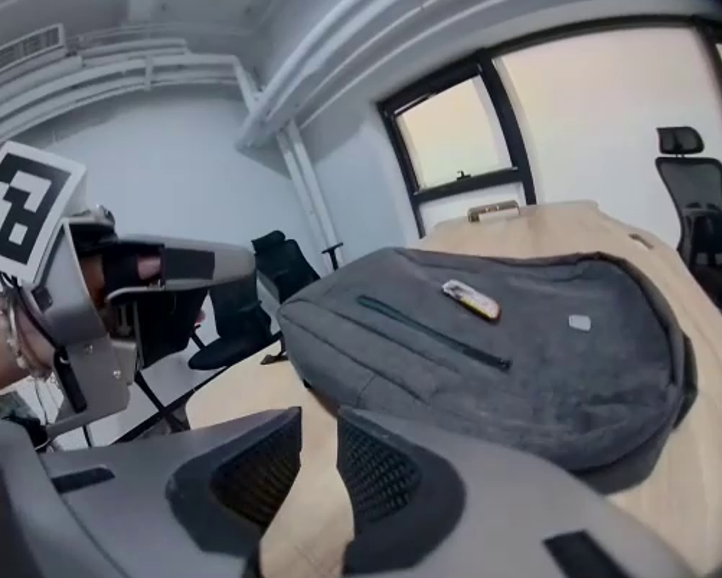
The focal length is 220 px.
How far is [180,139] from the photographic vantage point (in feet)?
4.23

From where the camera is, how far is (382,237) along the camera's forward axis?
6.250ft

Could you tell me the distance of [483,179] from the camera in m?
1.46

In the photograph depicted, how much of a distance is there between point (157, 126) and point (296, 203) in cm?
152.1

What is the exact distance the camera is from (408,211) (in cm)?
182.5

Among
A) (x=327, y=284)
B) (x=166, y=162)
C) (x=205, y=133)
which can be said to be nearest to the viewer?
(x=327, y=284)

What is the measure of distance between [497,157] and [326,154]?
1393 mm

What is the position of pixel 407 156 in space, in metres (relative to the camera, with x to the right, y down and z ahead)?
(0.412, -1.107, 1.705)

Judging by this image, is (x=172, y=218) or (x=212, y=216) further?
(x=212, y=216)

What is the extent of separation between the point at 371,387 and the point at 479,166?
1.85m

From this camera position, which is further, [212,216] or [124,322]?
[212,216]

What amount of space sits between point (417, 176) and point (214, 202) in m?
1.76

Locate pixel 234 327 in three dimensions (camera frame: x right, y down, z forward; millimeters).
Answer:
(-941, 288, 1431)

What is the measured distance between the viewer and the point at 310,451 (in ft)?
0.55

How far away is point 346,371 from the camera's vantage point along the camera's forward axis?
0.20 m

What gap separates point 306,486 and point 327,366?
0.375 ft

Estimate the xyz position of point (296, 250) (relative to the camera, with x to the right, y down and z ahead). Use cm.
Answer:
(-61.4, -38.0, 200.9)

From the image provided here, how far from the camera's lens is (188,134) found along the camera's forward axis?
1.33 m

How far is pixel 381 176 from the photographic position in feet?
5.40

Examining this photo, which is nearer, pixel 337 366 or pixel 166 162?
pixel 337 366

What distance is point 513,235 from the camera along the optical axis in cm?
59.3

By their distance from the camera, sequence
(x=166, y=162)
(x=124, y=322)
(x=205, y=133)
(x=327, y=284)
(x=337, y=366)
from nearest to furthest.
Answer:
(x=124, y=322) < (x=337, y=366) < (x=327, y=284) < (x=166, y=162) < (x=205, y=133)

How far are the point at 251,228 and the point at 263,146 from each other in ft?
3.01
